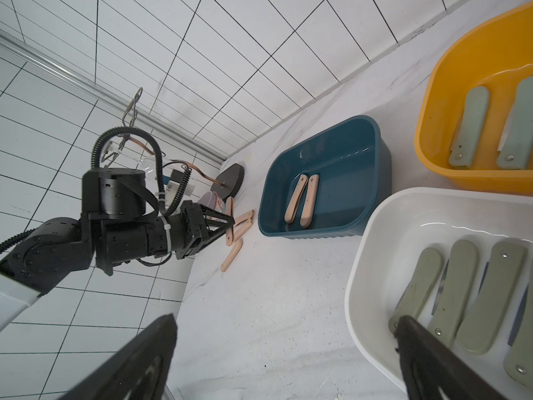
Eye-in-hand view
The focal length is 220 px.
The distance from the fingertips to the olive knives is 0.21 metres.
